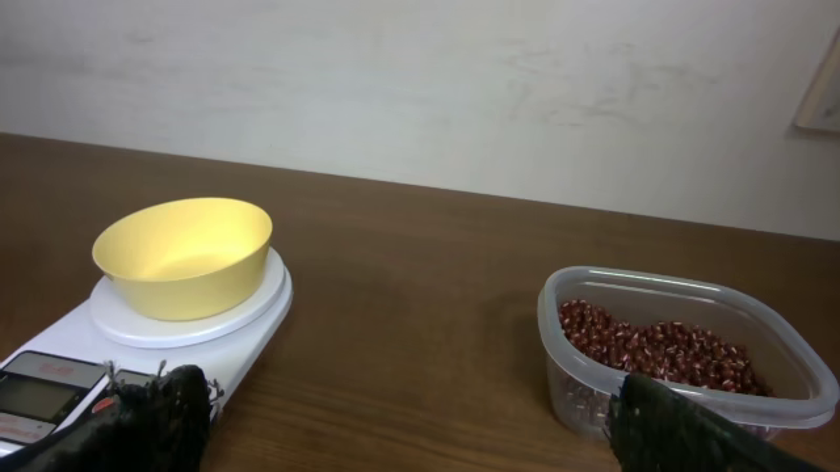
The remaining forward travel before the fingers are even with the bowl at pixel x=179, y=255 is 24.6 centimetres.
The lateral shift required before the jaws line up with the bowl at pixel x=179, y=255 is 20.3 centimetres left.
Seen from the camera, the scale at pixel x=54, y=380 lies at a depth of 27.1 centimetres.
The arm's lateral step to align the jaws with the scale at pixel x=54, y=380 is 23.3 centimetres left.
